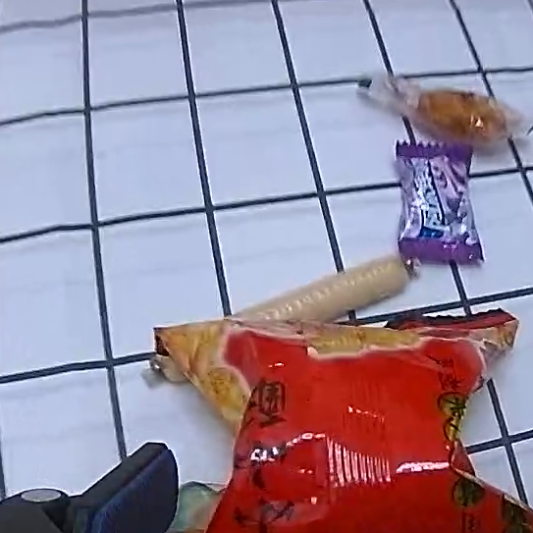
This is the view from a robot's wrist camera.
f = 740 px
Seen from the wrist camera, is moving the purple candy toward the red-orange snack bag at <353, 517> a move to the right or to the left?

left

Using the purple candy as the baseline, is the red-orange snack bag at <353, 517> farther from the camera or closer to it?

closer

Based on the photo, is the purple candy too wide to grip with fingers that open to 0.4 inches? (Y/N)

Y

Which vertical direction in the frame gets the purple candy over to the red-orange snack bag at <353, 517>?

down

